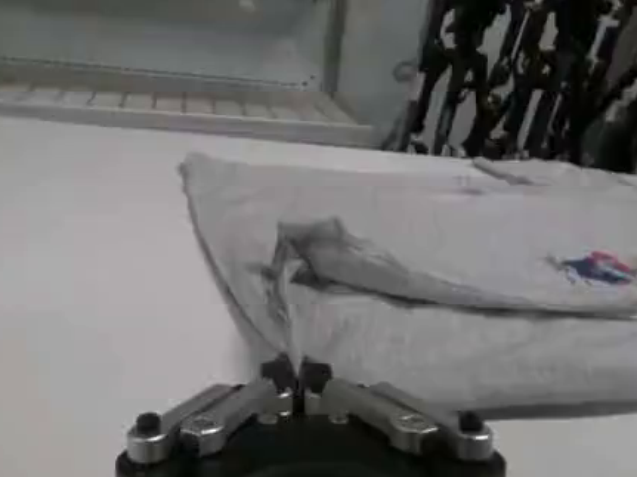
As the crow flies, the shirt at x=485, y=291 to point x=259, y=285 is 13.7 cm.
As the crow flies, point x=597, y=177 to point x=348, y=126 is 45.1 cm.
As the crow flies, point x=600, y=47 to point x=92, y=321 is 160.6 cm.
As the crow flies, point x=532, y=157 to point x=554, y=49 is 25.3 cm.
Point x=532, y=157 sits 126.7 cm from the camera.
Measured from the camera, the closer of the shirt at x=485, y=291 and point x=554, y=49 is the shirt at x=485, y=291.
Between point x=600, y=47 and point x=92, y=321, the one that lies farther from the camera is point x=600, y=47.
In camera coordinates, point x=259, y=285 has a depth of 28.3 cm.
